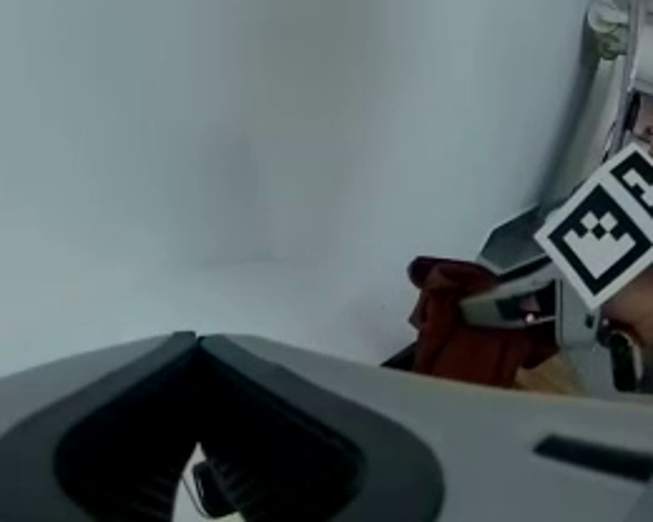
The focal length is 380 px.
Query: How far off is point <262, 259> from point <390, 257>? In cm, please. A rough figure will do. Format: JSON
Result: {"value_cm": 37}
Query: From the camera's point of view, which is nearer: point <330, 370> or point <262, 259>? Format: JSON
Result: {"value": "point <330, 370>"}
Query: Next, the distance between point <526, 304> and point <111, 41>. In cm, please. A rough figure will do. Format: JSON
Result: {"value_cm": 39}
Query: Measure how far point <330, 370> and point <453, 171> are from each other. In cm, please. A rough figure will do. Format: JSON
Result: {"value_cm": 81}
